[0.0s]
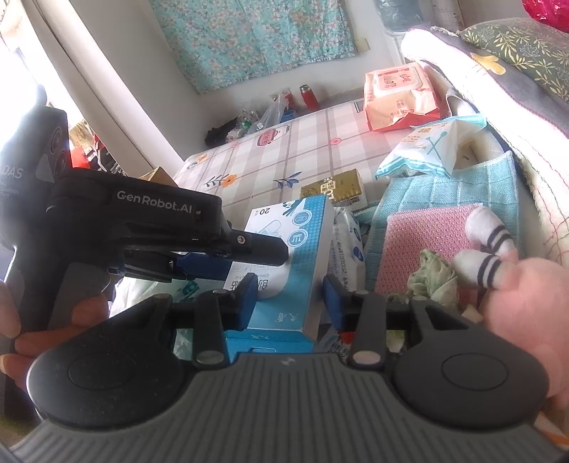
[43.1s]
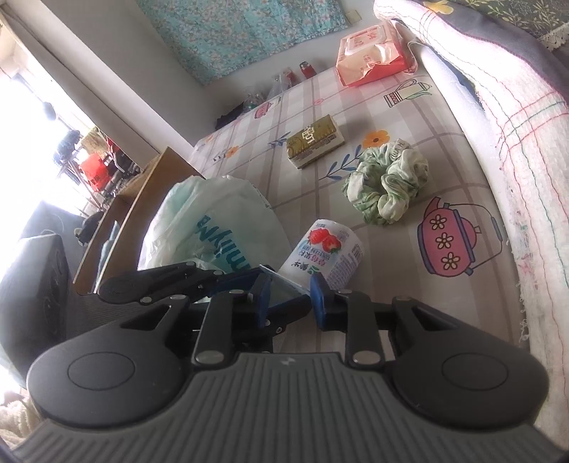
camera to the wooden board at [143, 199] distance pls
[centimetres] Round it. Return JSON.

{"value_cm": 39}

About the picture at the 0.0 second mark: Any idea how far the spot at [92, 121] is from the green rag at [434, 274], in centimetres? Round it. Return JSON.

{"value_cm": 189}

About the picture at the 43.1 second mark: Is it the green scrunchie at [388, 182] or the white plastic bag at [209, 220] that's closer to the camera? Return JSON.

{"value": "green scrunchie"}

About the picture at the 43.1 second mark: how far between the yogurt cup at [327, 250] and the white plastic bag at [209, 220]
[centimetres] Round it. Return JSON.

{"value_cm": 12}

